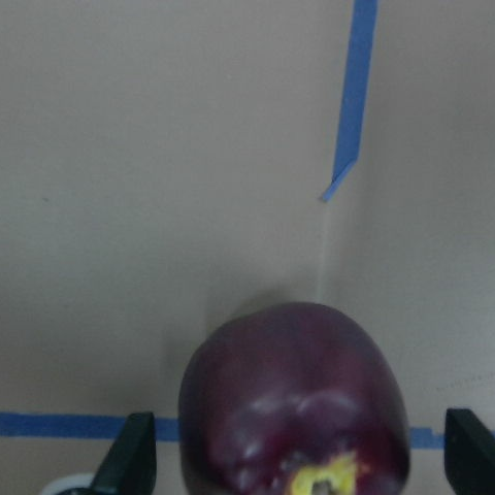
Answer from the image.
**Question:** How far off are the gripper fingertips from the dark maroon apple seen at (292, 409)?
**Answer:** ~1.9 centimetres.

